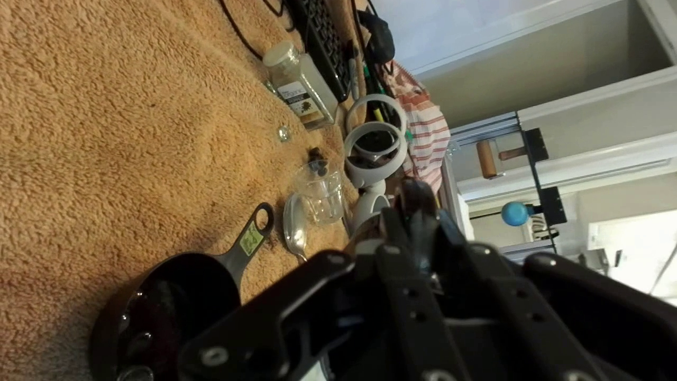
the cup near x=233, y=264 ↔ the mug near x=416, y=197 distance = 15.9cm
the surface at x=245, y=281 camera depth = 32.7cm
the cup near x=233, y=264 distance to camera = 26.9cm
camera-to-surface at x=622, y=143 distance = 275.1cm
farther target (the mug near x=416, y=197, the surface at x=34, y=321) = the surface at x=34, y=321
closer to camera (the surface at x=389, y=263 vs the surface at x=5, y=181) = the surface at x=389, y=263
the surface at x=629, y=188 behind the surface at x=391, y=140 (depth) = 302.6cm
